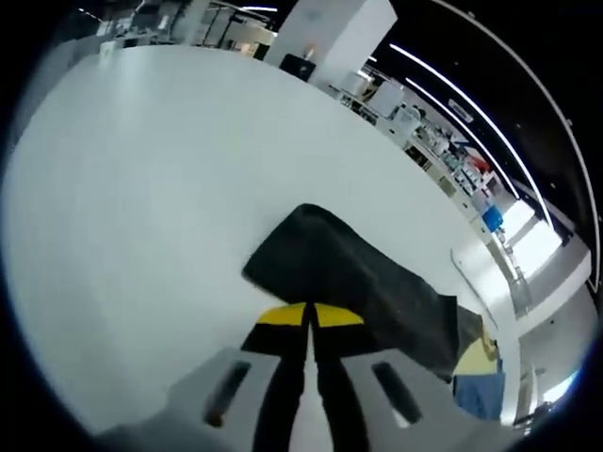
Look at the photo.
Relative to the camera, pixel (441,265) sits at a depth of 28.1 centimeters.
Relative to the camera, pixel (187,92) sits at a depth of 25.0 centimeters.
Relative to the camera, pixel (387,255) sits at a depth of 21.4 centimeters.
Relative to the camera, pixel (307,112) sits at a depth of 45.0 centimeters.
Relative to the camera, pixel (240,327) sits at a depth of 9.8 centimeters.
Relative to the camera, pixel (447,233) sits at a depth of 41.3 centimeters.
